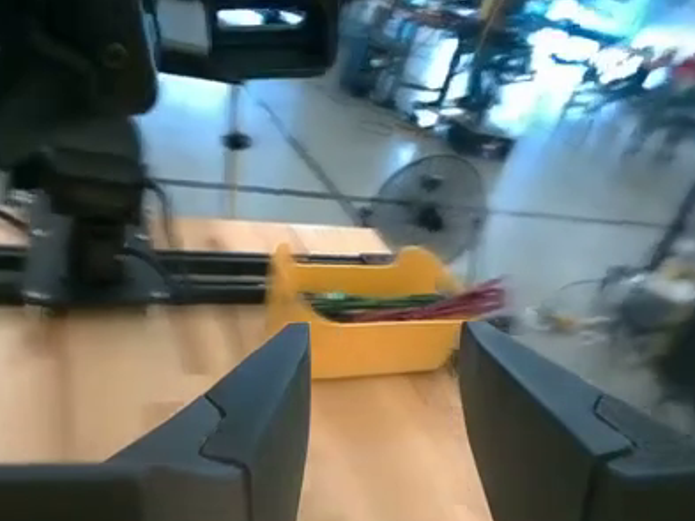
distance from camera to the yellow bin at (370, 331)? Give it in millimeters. 521 mm
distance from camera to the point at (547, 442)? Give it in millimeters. 72 mm
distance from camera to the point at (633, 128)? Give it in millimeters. 4649 mm
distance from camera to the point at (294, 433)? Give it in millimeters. 80 mm
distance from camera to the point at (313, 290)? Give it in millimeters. 633 mm
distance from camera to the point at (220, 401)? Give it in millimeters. 71 mm
